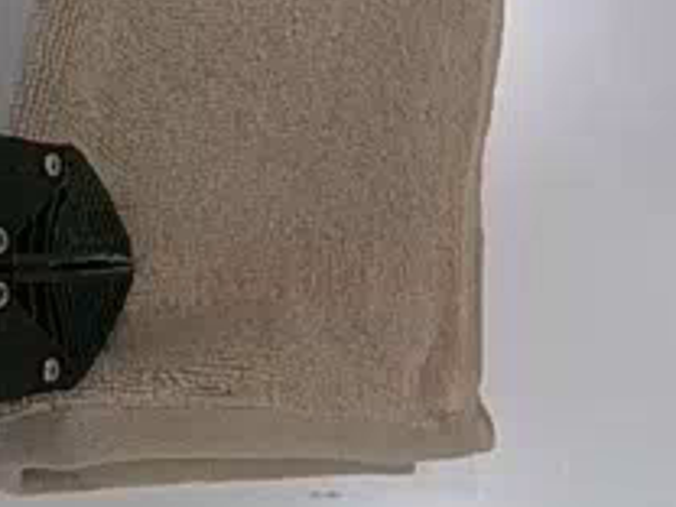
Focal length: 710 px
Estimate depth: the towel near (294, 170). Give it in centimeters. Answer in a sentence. From where the picture was taken, the towel near (294, 170) is about 23.8 cm away.
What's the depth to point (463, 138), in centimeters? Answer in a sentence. Point (463, 138) sits 27.4 cm from the camera.
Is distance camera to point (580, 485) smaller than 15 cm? no
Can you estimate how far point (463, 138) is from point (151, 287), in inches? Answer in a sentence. Going straight from point (151, 287) to point (463, 138) covers 5.3 in.
